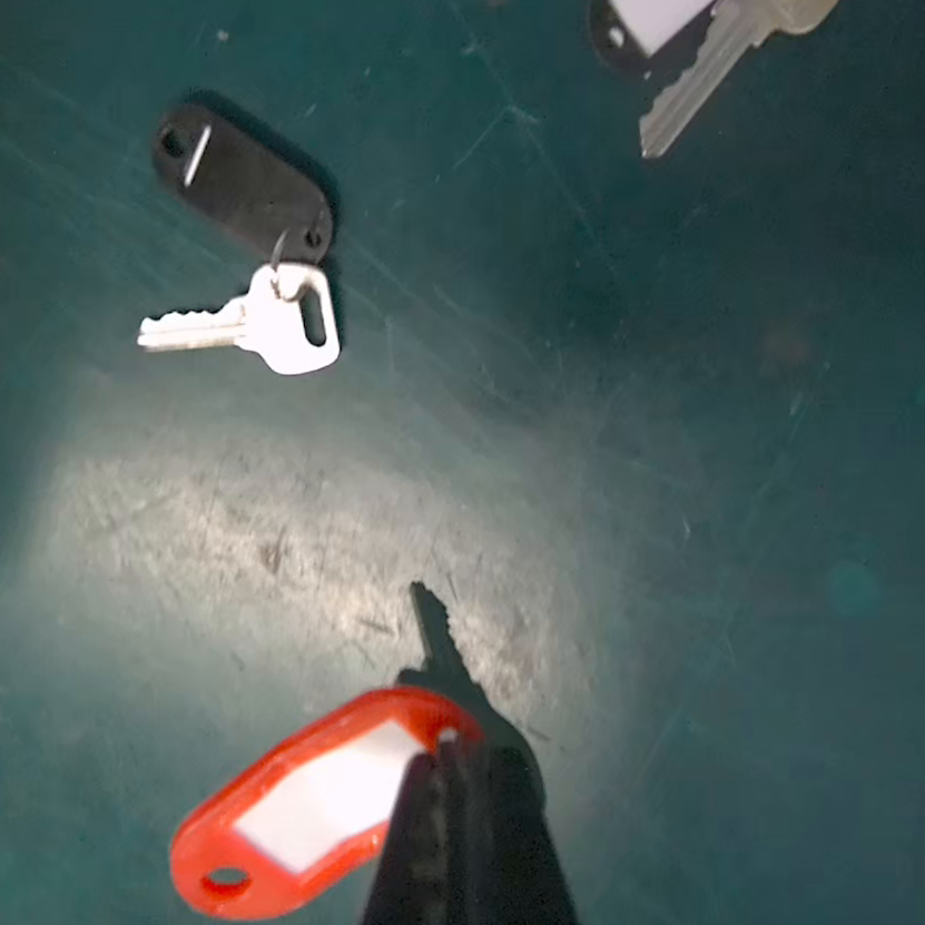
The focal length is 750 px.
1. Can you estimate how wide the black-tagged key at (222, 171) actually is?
2.1cm.
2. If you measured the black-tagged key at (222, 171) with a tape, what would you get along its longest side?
4.9cm.
